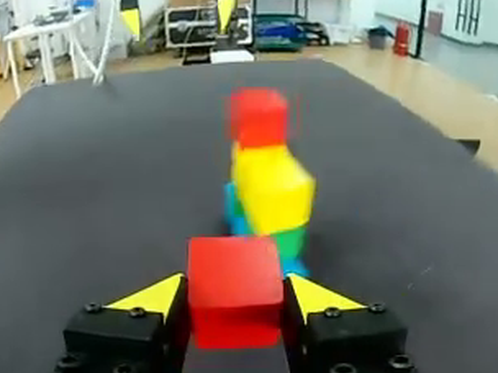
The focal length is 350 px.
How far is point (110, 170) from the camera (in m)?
0.362
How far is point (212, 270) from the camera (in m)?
0.104
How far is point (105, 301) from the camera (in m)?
0.213
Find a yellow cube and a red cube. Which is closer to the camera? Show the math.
Yellow cube: pixel (272, 182), depth ≈ 19.5 cm
Red cube: pixel (235, 288), depth ≈ 9.8 cm
Compare the depths: 9.8 < 19.5
Closer: red cube
